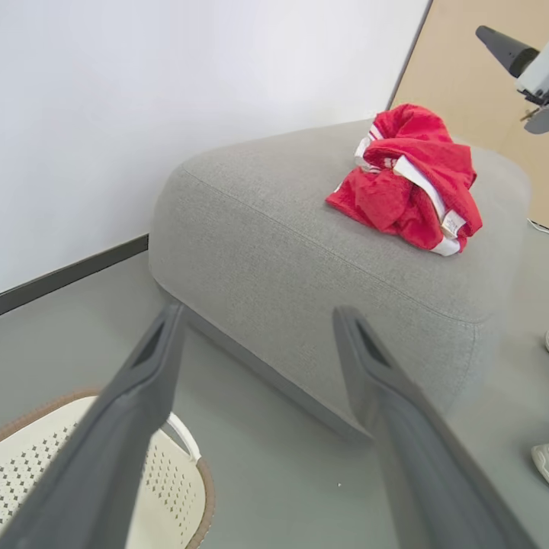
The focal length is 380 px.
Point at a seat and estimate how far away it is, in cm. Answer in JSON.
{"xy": [313, 251], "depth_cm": 48.7}
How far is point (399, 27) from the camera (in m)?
1.496
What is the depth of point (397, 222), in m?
0.475
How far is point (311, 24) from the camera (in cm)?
100.6
